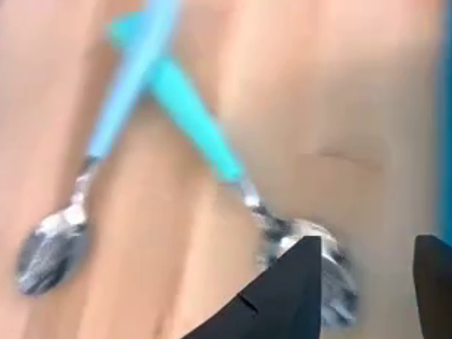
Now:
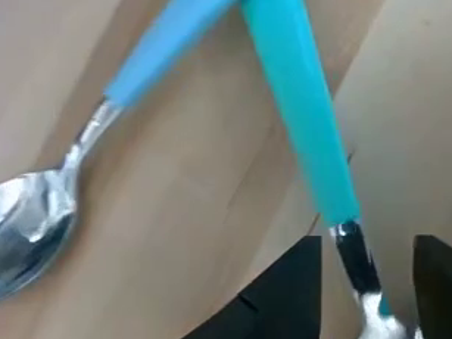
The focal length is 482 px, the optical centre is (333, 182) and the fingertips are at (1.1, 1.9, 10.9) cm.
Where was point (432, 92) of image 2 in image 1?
[268, 98]
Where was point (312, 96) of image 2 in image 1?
[202, 122]
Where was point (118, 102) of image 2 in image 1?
[96, 158]
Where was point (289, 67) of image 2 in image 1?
[184, 111]
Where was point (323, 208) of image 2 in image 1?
[223, 177]
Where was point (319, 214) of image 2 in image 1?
[224, 184]
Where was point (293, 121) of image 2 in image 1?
[195, 139]
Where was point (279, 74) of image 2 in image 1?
[179, 116]
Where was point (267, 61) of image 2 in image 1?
[170, 112]
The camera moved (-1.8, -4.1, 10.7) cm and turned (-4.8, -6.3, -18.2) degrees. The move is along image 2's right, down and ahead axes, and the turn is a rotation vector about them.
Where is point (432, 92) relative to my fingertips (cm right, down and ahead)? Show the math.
Match in image 1: (268, 98)
Lens distortion: small
Corrected for the turn = (268, 98) rotated by (4.8, 6.3, 18.2) degrees = (356, 49)
Parallax in x = 356 - 432 = -76 px
Pixels from centre = 356 - 333 = 23 px
Depth = (focal length * move right - pixels from centre * move ahead) / parallax = (482 * (-1.8) - 23 * 10.7) / (-76) = (-867.6 - 246.1) / (-76) = -1113.7 / (-76) = 14.7 cm
Right of the camera = (x - centre x) * depth / focal length = (432 - 333) * 14.7 / 482 = 3.0 cm
Down from the camera = (y - centre y) * depth / focal length = (92 - 182) * 14.7 / 482 = -2.7 cm
From the fingertips = (right, down, depth) - fingertips = (3.0, -2.7, 14.7) - (1.1, 1.9, 10.9) = (1.9, -4.6, 3.8) cm
If I closed now, would that point be between the fingertips? no
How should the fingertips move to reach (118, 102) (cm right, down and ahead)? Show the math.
Match in image 1: (96, 158)
Lens distortion: small
Corrected for the turn = (96, 158) rotated by (4.8, 6.3, 18.2) degrees = (180, 57)
Parallax in x = 180 - 118 = 62 px
Pixels from centre = 180 - 333 = -153 px
Depth = (focal length * move right - pixels from centre * move ahead) / parallax = (482 * (-1.8) - (-153) * 10.7) / 62 = (-867.6 - (-1637.1)) / 62 = 769.5 / 62 = 12.4 cm
Right of the camera = (x - centre x) * depth / focal length = (118 - 333) * 12.4 / 482 = -5.5 cm
Down from the camera = (y - centre y) * depth / focal length = (102 - 182) * 12.4 / 482 = -2.1 cm
From the fingertips = (right, down, depth) - fingertips = (-5.5, -2.1, 12.4) - (1.1, 1.9, 10.9) = (-6.6, -4.0, 1.5) cm
If I closed now, would that point be between the fingertips? no
